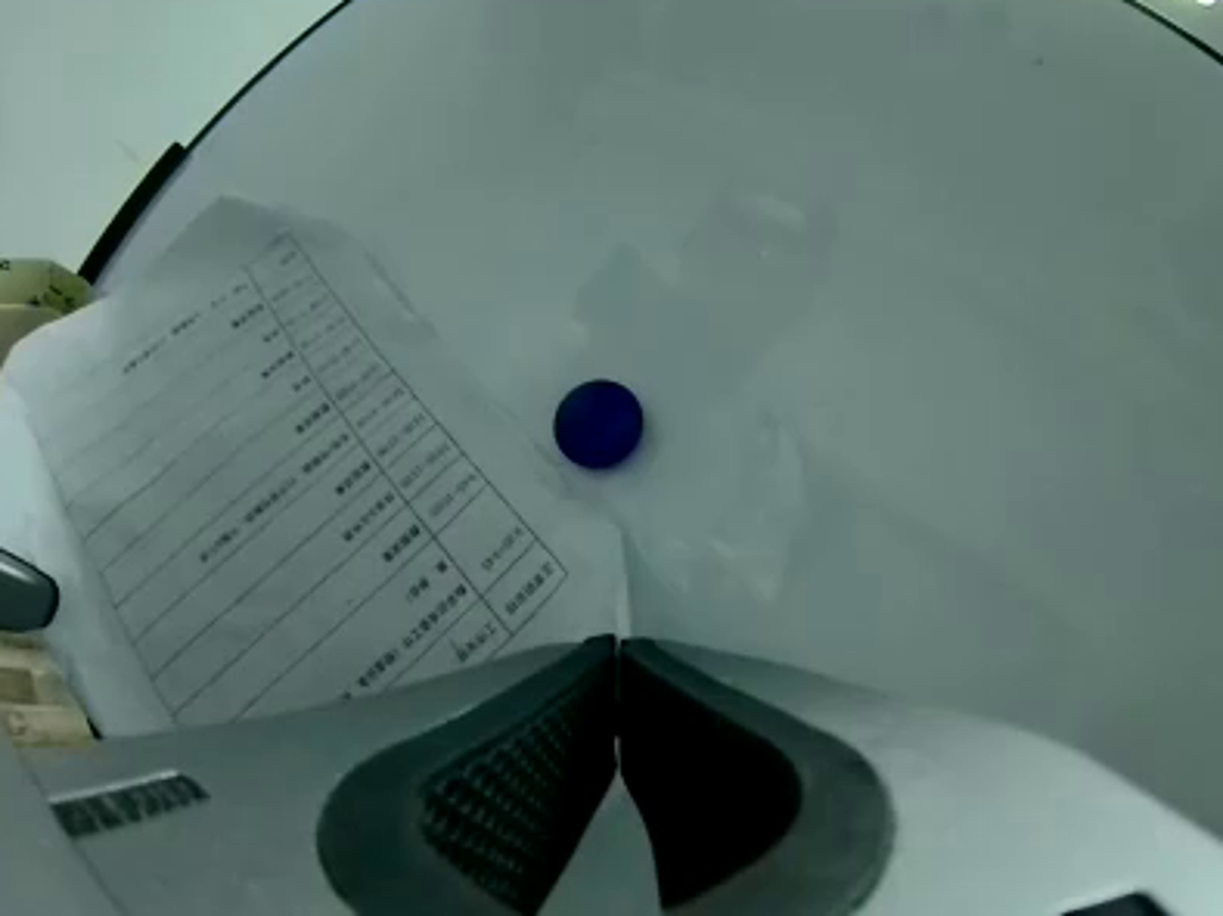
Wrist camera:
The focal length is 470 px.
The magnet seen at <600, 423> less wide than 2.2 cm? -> no
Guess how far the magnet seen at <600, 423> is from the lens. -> Close to 160 mm.
